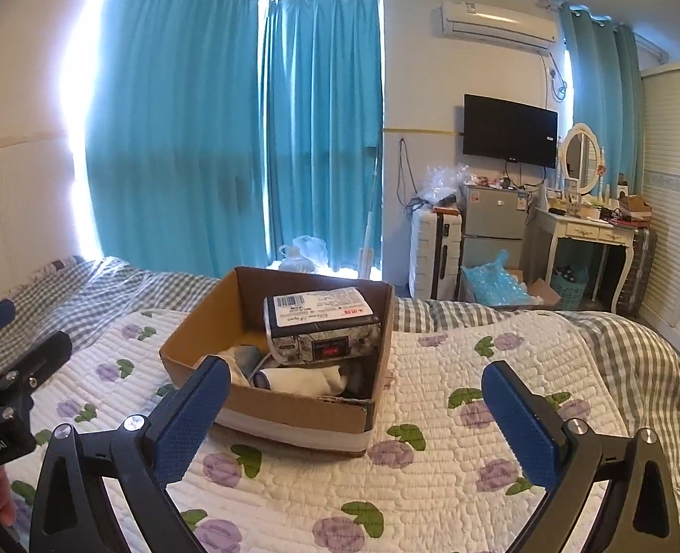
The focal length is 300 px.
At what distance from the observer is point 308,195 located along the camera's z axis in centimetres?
222.1

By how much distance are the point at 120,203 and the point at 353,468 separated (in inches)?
50.24

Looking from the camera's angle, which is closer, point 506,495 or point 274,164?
point 506,495

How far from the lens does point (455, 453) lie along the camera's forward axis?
0.26 m

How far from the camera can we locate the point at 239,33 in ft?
4.88

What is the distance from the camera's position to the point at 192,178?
141.7 centimetres

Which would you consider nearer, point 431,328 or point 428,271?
point 431,328

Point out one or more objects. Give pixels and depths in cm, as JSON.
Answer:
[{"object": "brown cardboard box", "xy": [290, 404], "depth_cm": 23.3}, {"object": "white suitcase", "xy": [432, 257], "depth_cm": 172.3}, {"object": "small fridge", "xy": [493, 232], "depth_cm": 161.7}, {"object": "wrapped tissue pack", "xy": [322, 330], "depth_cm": 29.3}, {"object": "dressing table", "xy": [588, 232], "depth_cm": 138.8}]

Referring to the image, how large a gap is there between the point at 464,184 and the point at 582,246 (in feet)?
3.69

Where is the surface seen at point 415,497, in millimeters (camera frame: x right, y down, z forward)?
(68, 212, 224)

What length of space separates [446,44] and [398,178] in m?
1.09

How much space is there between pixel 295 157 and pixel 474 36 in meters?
1.64

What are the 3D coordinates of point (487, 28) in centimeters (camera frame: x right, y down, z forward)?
(98.0, -171.1, 135.3)

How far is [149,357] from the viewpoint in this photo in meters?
0.39

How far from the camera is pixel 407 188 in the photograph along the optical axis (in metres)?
2.00

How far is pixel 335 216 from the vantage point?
223.6cm

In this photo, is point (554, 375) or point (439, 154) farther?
point (439, 154)

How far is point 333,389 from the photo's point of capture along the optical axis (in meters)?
0.30
